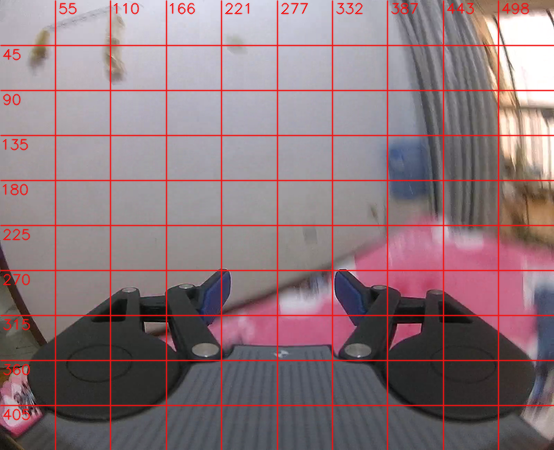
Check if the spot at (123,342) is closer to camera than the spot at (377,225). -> Yes.
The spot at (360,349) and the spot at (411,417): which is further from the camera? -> The spot at (360,349).
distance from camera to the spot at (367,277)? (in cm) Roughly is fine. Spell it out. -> Sixty-seven centimetres.
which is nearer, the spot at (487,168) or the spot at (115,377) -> The spot at (115,377).
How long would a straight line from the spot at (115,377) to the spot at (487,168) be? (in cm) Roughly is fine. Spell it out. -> One hundred eighty-five centimetres.
